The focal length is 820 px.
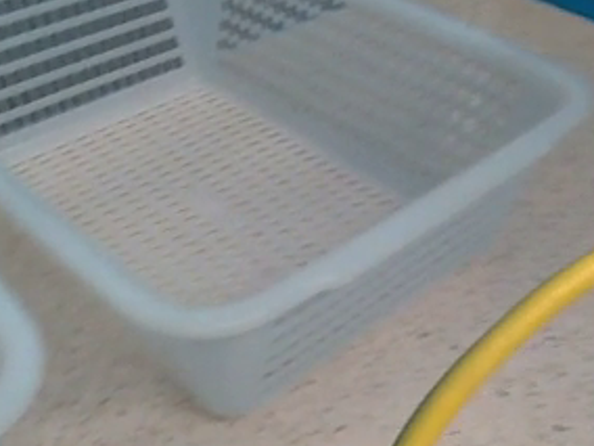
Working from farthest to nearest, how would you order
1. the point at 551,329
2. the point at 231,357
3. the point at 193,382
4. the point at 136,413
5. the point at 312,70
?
the point at 312,70 > the point at 551,329 > the point at 136,413 > the point at 193,382 > the point at 231,357

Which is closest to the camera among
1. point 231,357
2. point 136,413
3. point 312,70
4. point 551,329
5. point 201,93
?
point 231,357

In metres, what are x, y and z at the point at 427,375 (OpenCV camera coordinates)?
(0.064, 0.075, 0.392)

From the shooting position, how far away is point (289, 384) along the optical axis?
14.92 inches

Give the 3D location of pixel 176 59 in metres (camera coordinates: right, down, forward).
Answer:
(-0.087, -0.118, 0.614)

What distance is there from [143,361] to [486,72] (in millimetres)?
235

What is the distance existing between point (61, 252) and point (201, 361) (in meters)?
0.068

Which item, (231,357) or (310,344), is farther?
(310,344)

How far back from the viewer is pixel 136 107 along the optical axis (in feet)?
1.946

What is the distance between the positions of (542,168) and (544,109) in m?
0.127

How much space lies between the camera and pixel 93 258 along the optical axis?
0.307 m

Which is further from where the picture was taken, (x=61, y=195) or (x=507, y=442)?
(x=61, y=195)

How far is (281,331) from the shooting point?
32.8 cm

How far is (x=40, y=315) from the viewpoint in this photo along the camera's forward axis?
0.435 m

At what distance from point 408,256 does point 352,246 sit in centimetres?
7.0

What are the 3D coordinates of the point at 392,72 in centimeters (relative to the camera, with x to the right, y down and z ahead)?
(5.7, -8.9, 49.0)

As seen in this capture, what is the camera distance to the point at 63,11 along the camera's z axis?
55.2cm

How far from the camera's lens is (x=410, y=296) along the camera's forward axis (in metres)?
0.426

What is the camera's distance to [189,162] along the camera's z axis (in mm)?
536

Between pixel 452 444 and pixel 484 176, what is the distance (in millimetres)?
121

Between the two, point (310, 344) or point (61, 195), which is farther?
point (61, 195)

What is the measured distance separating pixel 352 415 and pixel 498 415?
0.226ft

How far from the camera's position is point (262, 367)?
1.115 feet
